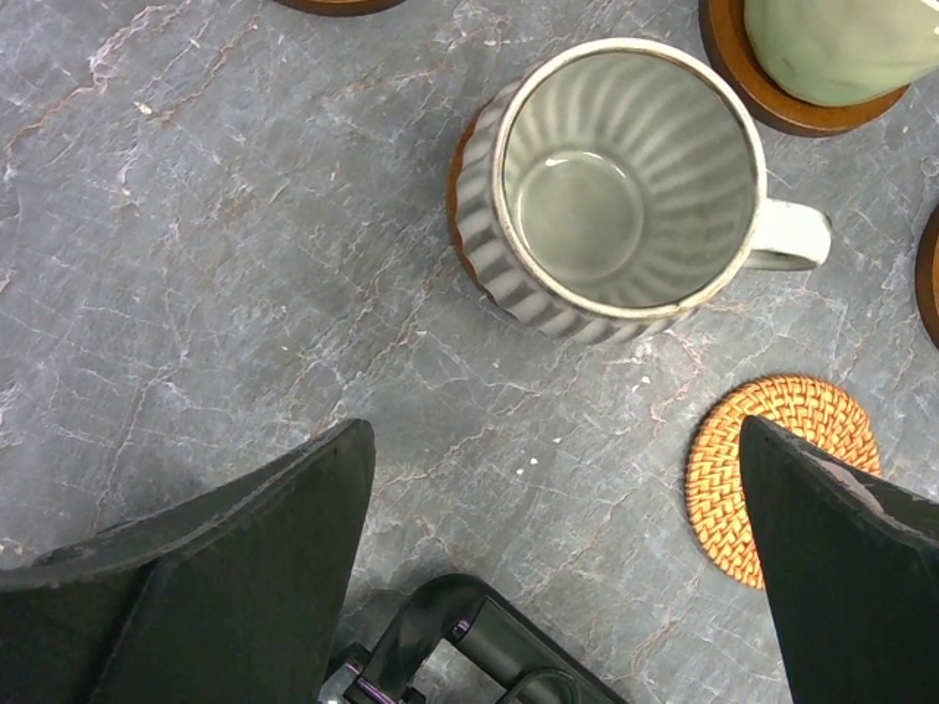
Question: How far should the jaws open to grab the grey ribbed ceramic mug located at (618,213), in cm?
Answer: Looks like 10.2 centimetres.

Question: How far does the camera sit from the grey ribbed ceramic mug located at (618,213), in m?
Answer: Roughly 0.266 metres from the viewpoint.

